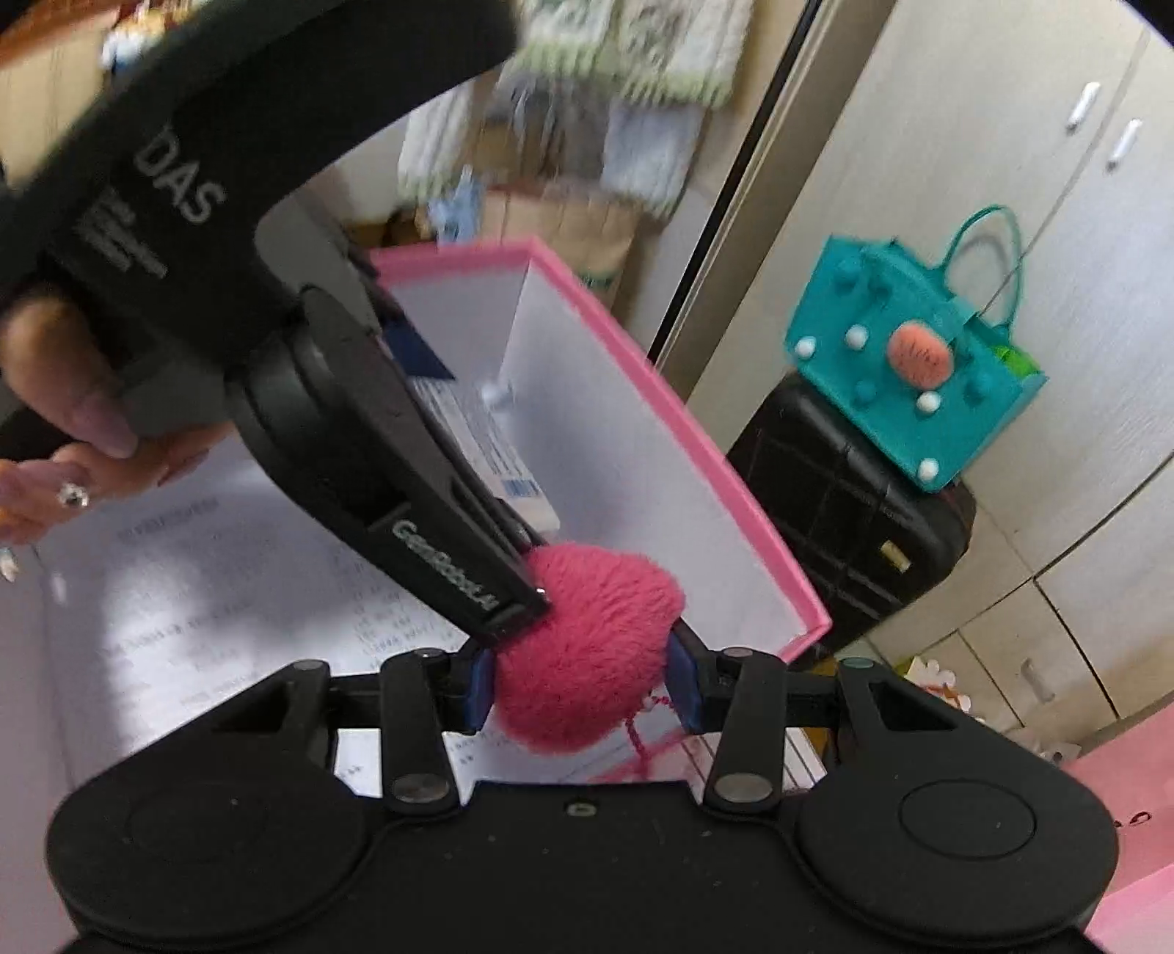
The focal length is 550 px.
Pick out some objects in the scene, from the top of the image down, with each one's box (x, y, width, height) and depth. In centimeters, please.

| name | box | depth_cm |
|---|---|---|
| patterned towel | [398, 80, 80, 123] | 78.3 |
| patterned towel | [600, 100, 104, 118] | 94.9 |
| brown paper bag | [479, 183, 162, 124] | 101.3 |
| teal felt bag | [786, 205, 261, 287] | 56.7 |
| black suitcase | [728, 374, 248, 294] | 65.8 |
| white printed paper | [40, 441, 594, 356] | 19.7 |

